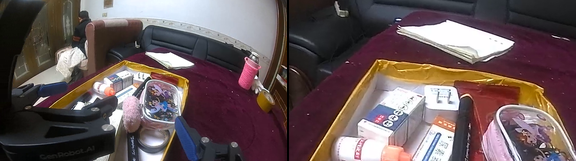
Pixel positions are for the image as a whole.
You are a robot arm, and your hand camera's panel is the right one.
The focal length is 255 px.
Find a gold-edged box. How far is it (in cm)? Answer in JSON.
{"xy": [458, 71], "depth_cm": 31.8}
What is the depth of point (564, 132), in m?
0.22
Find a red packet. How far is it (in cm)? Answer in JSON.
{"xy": [487, 94], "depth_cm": 30.5}
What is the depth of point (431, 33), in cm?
51.6
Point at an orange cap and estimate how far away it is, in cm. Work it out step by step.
Pixel: (393, 157)
Endpoints: (381, 157), (411, 157)
Apparent size = 411 - 381 = 30 px
True size ≈ 2.5 cm
Distance = focal length · true size / apparent size = 255 · 2.5 / 30 = 21.2 cm
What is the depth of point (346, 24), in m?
1.32
